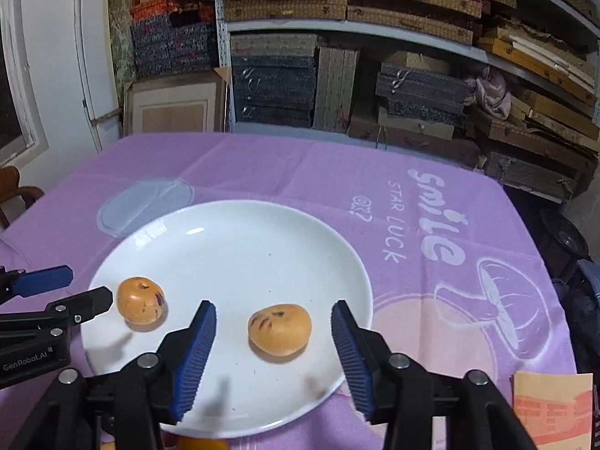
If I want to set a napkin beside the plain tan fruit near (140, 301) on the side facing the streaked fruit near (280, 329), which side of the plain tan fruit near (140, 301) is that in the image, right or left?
right
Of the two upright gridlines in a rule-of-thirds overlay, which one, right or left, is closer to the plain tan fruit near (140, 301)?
left
